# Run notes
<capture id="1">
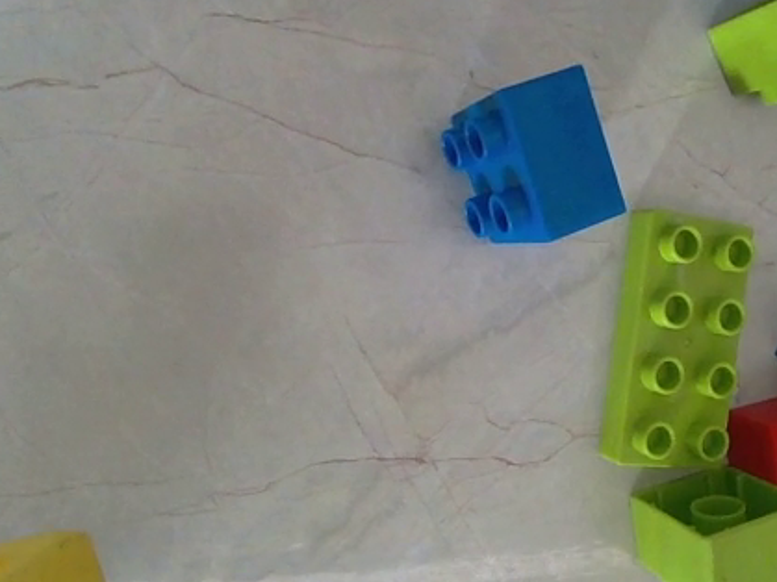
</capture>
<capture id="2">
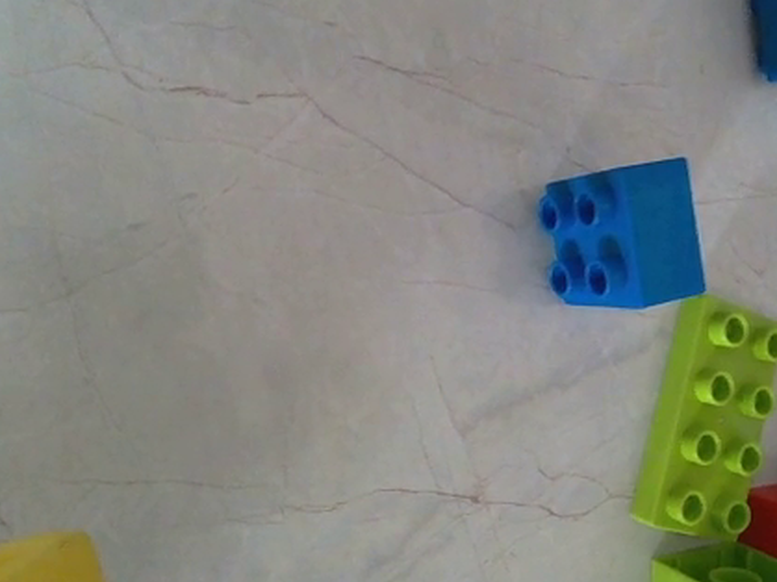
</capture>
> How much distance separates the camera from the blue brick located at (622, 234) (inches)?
~6.3in
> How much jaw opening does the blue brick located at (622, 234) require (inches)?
~1.3in
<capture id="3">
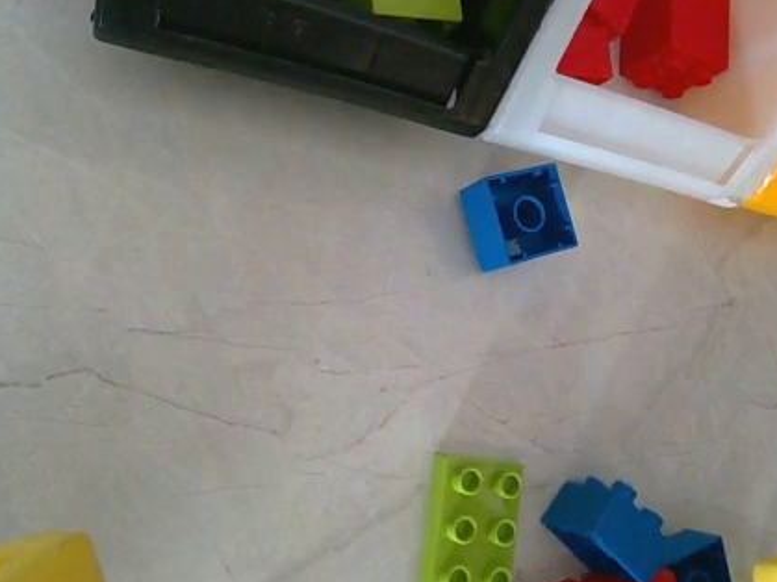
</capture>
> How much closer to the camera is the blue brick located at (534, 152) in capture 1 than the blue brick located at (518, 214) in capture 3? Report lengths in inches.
4.8in
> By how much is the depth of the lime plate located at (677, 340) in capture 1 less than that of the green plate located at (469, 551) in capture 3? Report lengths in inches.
2.6in
